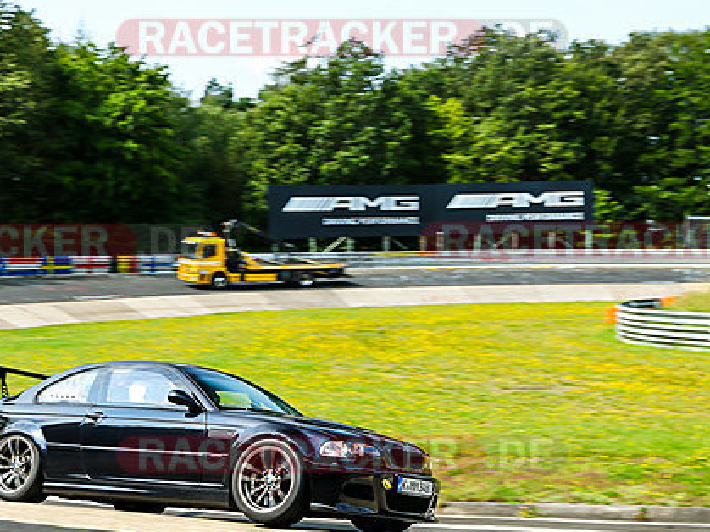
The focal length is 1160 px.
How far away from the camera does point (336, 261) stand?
178 feet

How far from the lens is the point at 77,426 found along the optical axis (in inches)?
420

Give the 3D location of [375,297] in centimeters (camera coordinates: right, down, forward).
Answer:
(73, 114, 4198)

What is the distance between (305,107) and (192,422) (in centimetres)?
6440

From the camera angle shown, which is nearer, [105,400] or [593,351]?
[105,400]

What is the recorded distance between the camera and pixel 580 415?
16616 mm

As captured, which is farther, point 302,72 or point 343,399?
point 302,72

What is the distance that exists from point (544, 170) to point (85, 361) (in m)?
53.4

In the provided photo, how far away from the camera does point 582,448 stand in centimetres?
1412

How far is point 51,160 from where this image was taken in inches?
2579

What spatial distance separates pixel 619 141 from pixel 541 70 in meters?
7.10

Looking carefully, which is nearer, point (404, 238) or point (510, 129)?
point (404, 238)

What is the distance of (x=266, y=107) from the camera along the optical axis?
2928 inches

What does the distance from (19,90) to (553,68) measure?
3483cm

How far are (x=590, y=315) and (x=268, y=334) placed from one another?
9.71 m

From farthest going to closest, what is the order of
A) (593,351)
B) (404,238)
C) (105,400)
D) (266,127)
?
(266,127), (404,238), (593,351), (105,400)

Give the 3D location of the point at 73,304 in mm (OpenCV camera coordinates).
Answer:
(-9205, 1248, 37685)

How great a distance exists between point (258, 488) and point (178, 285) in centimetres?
3489

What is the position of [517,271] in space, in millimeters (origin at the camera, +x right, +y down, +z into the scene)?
(7036, 261, 50276)

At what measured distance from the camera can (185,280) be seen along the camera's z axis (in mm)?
43347

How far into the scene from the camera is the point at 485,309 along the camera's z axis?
123ft

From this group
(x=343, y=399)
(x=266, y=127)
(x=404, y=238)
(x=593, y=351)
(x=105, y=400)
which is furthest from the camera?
(x=266, y=127)

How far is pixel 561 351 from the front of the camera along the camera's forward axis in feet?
79.6
